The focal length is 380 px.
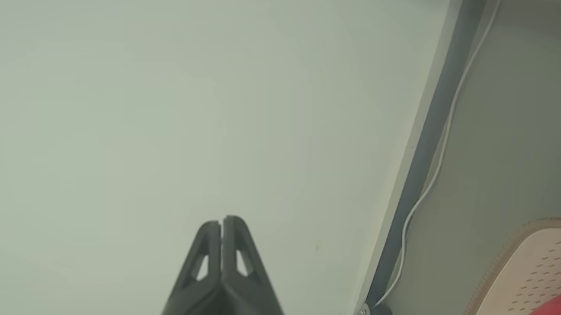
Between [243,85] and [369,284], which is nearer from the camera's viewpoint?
[243,85]

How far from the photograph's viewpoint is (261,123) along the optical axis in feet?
2.476

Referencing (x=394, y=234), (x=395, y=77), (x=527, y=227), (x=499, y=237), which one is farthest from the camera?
(x=394, y=234)

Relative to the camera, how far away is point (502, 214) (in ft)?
2.261

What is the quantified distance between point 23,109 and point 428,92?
77.1 cm

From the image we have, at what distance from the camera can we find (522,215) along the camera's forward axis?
647mm

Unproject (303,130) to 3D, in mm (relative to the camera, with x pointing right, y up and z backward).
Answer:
(43, 55, -786)

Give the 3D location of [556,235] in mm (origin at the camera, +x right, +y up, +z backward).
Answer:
(301, -87, -449)

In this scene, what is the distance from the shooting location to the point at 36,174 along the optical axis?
678 mm

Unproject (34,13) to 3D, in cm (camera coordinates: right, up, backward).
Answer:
(-39.6, 23.7, -56.9)

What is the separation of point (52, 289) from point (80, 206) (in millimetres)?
257

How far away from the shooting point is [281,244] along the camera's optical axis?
2.967ft

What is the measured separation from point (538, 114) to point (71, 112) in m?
0.772

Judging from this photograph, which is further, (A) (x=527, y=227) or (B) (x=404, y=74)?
(B) (x=404, y=74)

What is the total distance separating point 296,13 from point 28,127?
20.79 inches

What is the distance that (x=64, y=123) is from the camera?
0.653 metres

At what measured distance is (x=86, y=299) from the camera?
2.736ft

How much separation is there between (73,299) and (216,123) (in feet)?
1.873

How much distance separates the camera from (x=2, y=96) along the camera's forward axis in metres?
0.605

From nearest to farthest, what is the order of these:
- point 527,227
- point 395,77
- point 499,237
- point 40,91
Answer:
point 527,227 < point 40,91 < point 499,237 < point 395,77

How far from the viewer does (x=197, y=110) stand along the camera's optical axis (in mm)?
710

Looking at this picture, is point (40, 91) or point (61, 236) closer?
point (40, 91)

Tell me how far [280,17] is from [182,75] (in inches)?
7.82
